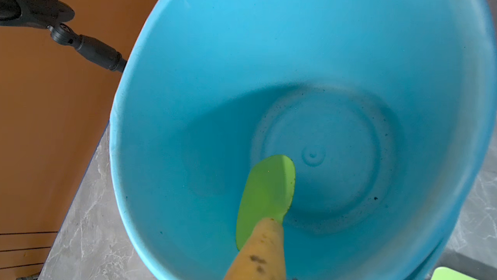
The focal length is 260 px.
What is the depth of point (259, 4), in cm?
19.2
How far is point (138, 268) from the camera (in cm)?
38.4
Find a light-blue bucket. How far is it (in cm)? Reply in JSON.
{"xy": [280, 21], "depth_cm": 19.9}
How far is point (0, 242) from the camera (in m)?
0.49
